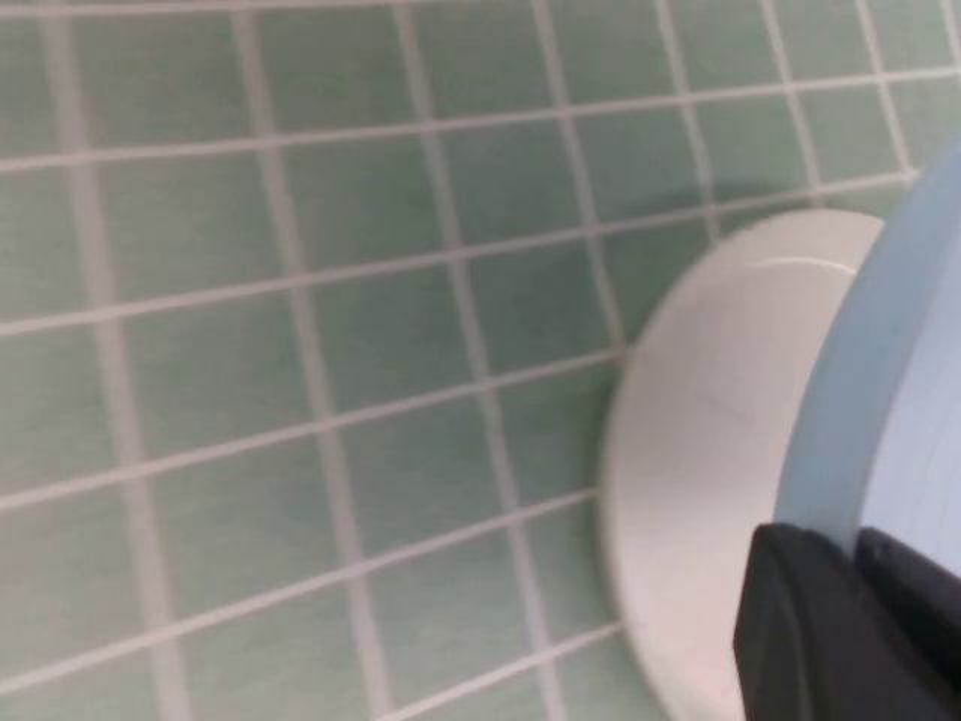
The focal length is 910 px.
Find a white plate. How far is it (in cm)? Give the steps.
Location: (707, 449)
Opposite edges: (645, 678), (774, 218)
Apparent size = √((774 - 645)² + (678 - 218)²) = 478 px
Actual size ≈ 15.5 cm
Distance from the camera = focal length · actual size / apparent size = 910 · 15.5 / 478 = 29.5 cm
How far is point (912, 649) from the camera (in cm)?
8.4
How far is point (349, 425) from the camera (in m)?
0.26
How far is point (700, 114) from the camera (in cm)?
31.9
